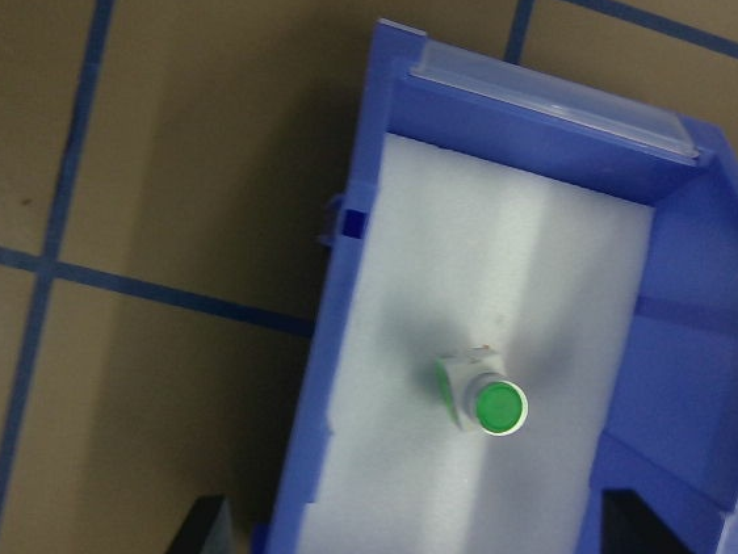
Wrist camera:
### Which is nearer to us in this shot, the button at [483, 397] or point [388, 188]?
The button at [483, 397]

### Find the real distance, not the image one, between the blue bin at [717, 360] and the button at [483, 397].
Around 120 mm

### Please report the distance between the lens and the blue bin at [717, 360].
Around 304 mm

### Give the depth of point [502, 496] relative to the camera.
Around 375 mm

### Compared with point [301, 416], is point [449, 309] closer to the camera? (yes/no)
No

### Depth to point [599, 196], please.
Around 371 mm

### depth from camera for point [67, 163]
Around 348 mm

